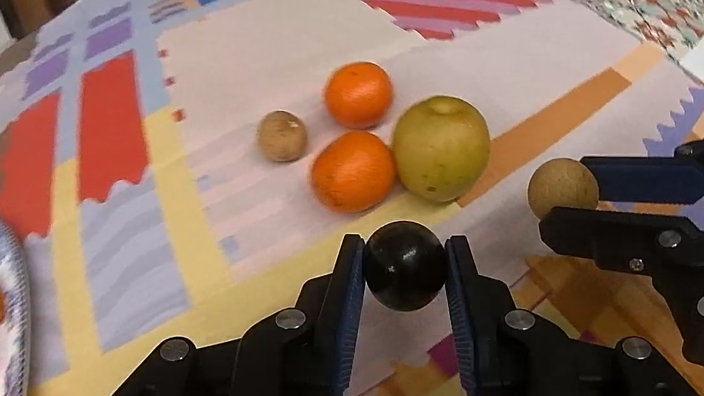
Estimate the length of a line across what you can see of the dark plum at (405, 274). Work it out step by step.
Real size: about 2.9 cm
Endpoints: (404, 220), (407, 311)
Apparent size = sqrt((407 - 404)^2 + (311 - 220)^2) = 91 px
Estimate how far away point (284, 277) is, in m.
0.165
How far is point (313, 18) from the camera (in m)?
0.319
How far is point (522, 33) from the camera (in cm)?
31.0
